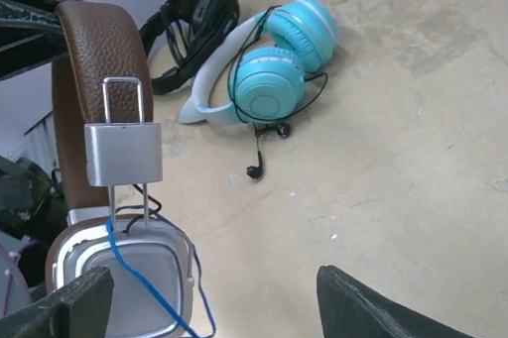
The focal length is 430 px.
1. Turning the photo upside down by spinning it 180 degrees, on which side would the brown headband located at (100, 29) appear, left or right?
right
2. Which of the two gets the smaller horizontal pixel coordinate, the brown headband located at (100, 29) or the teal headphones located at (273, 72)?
the brown headband
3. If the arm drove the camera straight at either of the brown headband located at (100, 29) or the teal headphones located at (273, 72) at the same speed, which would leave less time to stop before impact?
the brown headband
